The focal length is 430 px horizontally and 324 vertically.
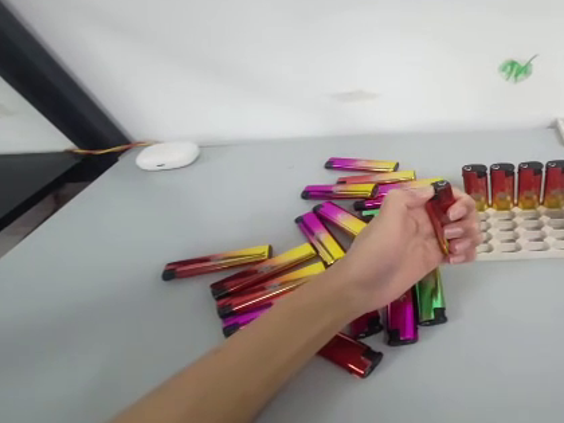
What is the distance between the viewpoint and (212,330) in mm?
385

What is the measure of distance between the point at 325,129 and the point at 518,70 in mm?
251

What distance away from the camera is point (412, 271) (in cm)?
30.9

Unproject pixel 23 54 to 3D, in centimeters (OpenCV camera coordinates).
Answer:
(-25.6, -22.5, 57.0)

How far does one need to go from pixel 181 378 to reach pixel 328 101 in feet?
1.203

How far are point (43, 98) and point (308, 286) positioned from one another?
472 mm

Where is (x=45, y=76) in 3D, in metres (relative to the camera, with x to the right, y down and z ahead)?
(-0.241, -0.200, 0.586)

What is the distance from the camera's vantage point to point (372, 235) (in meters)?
0.273

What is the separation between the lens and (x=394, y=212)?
0.880ft

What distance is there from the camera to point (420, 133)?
497 mm

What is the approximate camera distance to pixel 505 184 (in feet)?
1.102

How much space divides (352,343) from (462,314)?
7.8 cm

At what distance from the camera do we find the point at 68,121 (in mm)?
630

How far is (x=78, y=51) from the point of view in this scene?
0.569 m

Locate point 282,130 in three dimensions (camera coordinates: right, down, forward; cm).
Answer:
(-0.3, -12.9, 56.2)

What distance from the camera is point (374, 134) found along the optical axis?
0.515m
